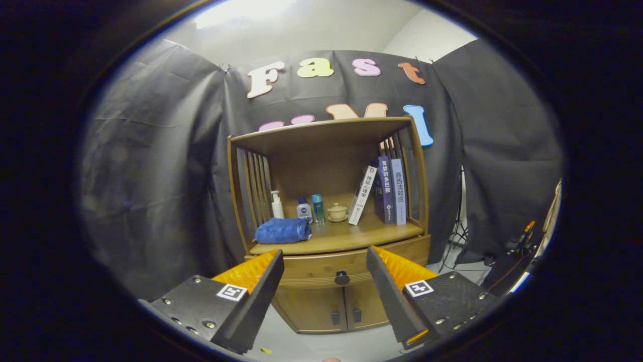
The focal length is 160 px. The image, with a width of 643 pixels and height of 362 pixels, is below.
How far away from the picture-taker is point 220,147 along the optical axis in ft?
2.490

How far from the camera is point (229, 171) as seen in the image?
1.318 ft

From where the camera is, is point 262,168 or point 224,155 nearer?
point 262,168

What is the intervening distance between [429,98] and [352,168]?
2.818 feet

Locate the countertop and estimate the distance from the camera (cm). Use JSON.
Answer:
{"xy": [347, 236], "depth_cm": 49.5}

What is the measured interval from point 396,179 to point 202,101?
1101mm

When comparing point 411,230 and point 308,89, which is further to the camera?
point 308,89

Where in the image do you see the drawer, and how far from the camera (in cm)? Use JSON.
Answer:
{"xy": [321, 268], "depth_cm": 39.3}

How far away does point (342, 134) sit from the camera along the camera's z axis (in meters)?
0.524

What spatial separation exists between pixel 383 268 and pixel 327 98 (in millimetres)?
950

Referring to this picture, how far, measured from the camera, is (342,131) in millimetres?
486

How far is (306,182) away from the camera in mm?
765

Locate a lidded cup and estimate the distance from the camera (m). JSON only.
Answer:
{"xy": [337, 211], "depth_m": 0.653}

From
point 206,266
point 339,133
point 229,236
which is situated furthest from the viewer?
point 229,236

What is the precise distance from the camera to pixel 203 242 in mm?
614

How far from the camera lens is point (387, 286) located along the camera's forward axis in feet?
0.271

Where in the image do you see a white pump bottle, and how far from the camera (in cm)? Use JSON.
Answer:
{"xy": [277, 205], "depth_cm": 66.0}

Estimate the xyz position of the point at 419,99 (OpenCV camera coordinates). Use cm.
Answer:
(62.7, -67.5, 80.6)

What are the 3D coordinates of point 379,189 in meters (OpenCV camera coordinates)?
(0.203, 0.007, 0.595)

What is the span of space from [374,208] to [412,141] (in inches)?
15.81

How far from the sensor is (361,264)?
397 mm
